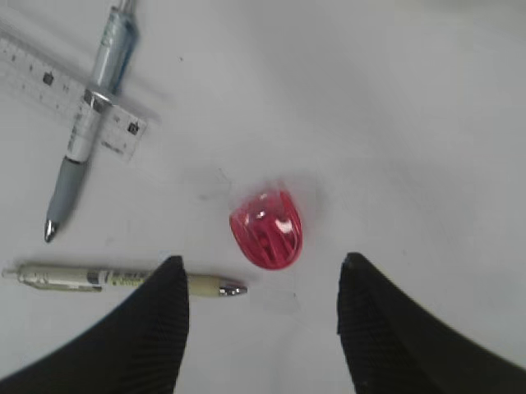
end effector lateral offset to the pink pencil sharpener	right: 0.005 m
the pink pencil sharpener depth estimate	0.225 m
